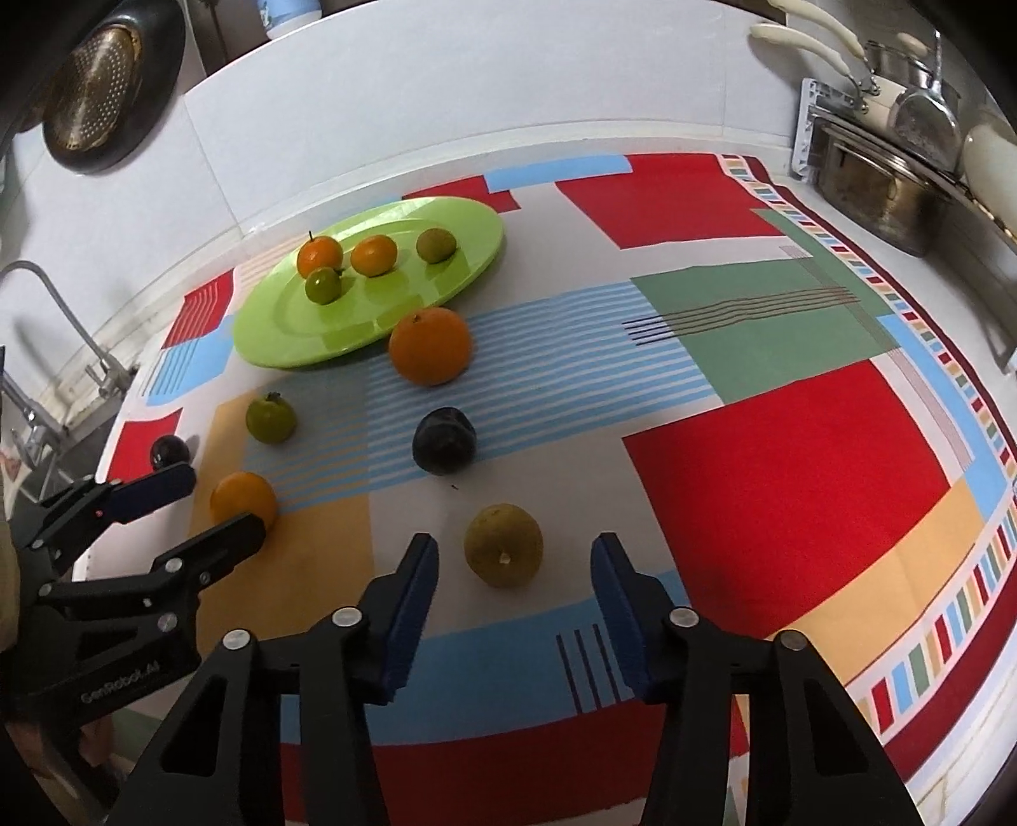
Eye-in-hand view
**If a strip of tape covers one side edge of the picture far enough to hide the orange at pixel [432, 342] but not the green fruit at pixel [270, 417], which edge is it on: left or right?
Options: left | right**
right

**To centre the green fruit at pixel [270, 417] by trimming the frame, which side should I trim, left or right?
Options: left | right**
right

